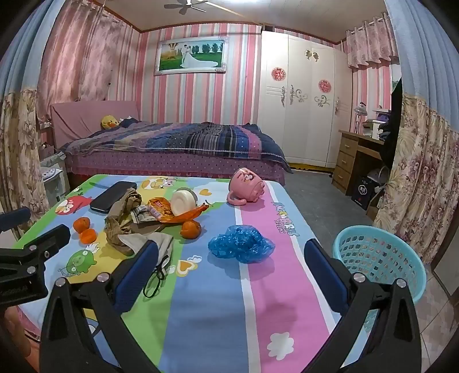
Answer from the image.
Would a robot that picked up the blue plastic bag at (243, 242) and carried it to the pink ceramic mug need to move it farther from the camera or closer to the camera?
Farther
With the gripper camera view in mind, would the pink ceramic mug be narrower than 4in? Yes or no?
Yes
